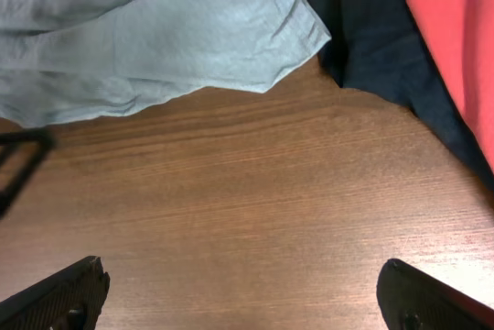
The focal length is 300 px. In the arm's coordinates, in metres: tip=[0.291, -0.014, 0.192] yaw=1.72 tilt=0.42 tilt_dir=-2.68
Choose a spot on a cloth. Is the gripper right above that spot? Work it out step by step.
Cloth: at (375, 59)
Going straight down, the gripper lands at: (270, 194)
Offset right in the image ~ 0.088 m
Offset up in the image ~ 0.119 m
Image right, in the arm's axes = (cos(yaw), sin(yaw)) = (cos(1.72), sin(1.72)) = (-0.149, 0.989)
Image up, in the arm's axes = (-sin(yaw), cos(yaw)) = (-0.989, -0.149)
Move = offset right * image right + offset up * image up = 0.088 * (-0.149, 0.989) + 0.119 * (-0.989, -0.149) = (-0.131, 0.069) m
New position = tip + move = (0.291, -0.014) + (-0.131, 0.069) = (0.160, 0.055) m
Distance to move = sqrt((-0.131)**2 + 0.069**2) = 0.148 m
Lined up (within 0.02 m)? 0.148 >= 0.02, so no
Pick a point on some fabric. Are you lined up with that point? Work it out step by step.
Fabric: at (62, 60)
Going straight down, the gripper lands at: (270, 194)
Offset right in the image ~ -0.229 m
Offset up in the image ~ 0.141 m
Image right, in the arm's axes = (cos(yaw), sin(yaw)) = (cos(1.72), sin(1.72)) = (-0.149, 0.989)
Image up, in the arm's axes = (-sin(yaw), cos(yaw)) = (-0.989, -0.149)
Move = offset right * image right + offset up * image up = -0.229 * (-0.149, 0.989) + 0.141 * (-0.989, -0.149) = (-0.105, -0.247) m
New position = tip + move = (0.291, -0.014) + (-0.105, -0.247) = (0.186, -0.261) m
Distance to move = sqrt((-0.105)**2 + (-0.247)**2) = 0.268 m
Lined up (within 0.02 m)? 0.268 >= 0.02, so no
